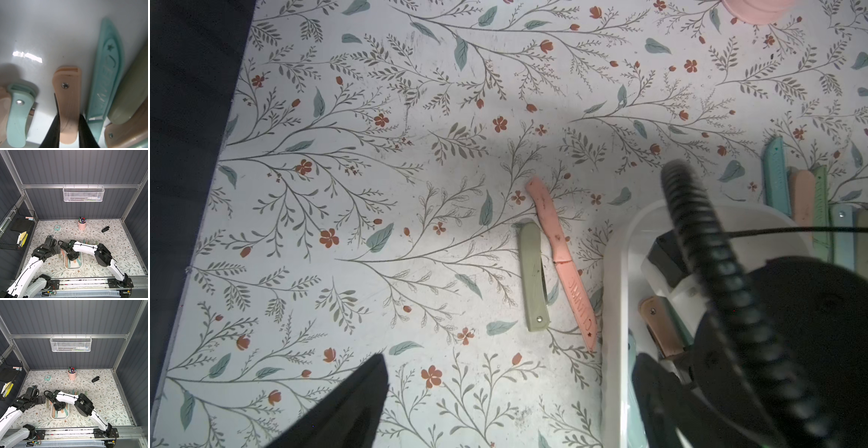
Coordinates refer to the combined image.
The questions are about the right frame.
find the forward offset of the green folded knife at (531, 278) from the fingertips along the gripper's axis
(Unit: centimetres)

Approximately 13.6cm

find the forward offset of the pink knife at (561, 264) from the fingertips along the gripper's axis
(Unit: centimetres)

Approximately 14.8cm

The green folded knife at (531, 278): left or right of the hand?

Right

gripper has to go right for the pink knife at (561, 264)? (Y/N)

Y

